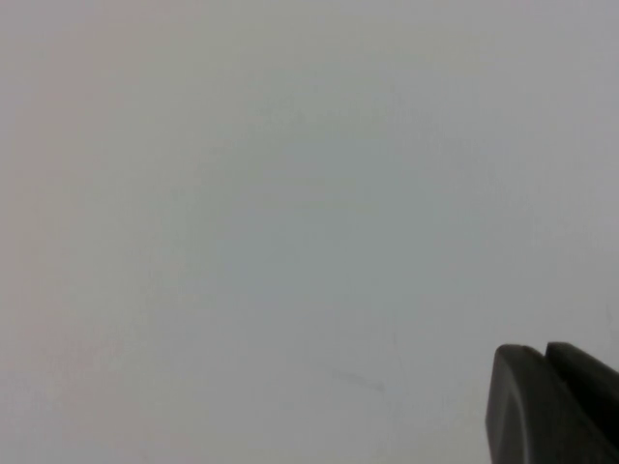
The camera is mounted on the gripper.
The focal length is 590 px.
**Question:** Which of pixel [418, 222] and pixel [584, 380] is at the front, depth-wise?
**Answer:** pixel [584, 380]

**Question:** How far away from the viewer does pixel [379, 419] sit (cm)?
**Answer:** approx. 49.8 centimeters

**Question:** Tell me the distance from the viewpoint to pixel [90, 173]. (Unit: cm)
**Answer:** approx. 46.6 centimeters

**Question:** For this image, determine the depth of pixel [284, 196]. (Unit: cm)
**Answer:** approx. 48.0 centimeters

**Question:** Distance of pixel [284, 196] relative to pixel [418, 222] (cm)?
**Answer:** approx. 11.4 centimeters

**Question:** How much distance separates the camera from pixel [166, 122] (cm)?
**Answer:** approx. 47.9 centimeters

**Question:** Could you check if pixel [239, 24] is closer to the camera than 90 centimeters?
**Answer:** yep

